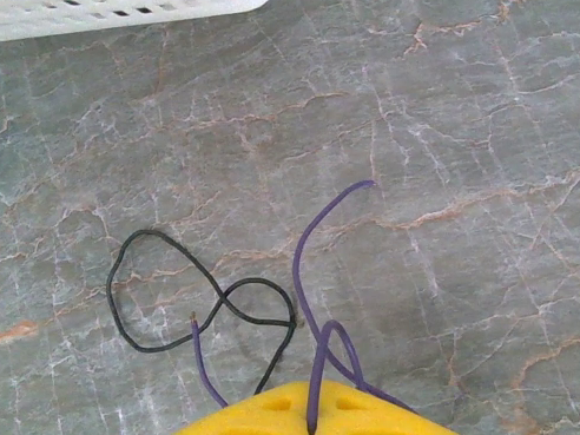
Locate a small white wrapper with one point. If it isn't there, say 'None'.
None
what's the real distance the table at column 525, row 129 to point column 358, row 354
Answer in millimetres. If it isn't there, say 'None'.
95 mm.
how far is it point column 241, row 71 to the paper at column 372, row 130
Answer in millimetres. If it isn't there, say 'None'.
None
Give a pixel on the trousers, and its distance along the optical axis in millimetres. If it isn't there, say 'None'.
None
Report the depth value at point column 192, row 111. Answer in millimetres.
191 mm.
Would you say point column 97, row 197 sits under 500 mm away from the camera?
Yes.
